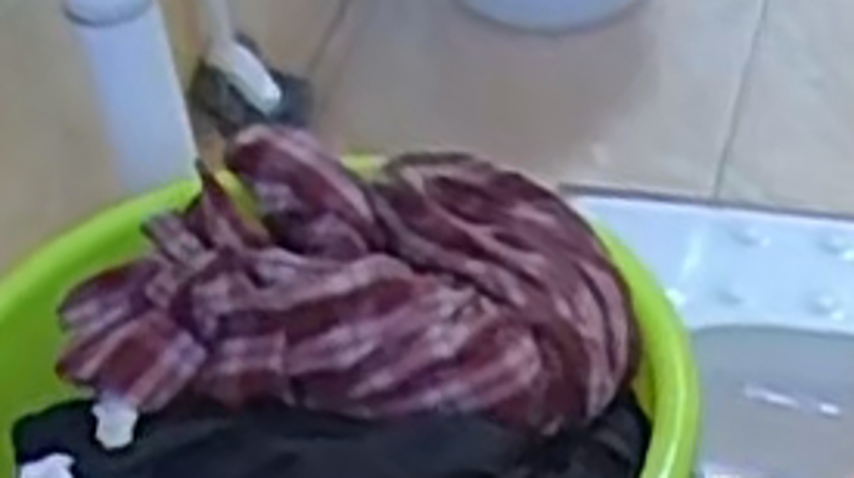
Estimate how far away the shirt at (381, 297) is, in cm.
75.3
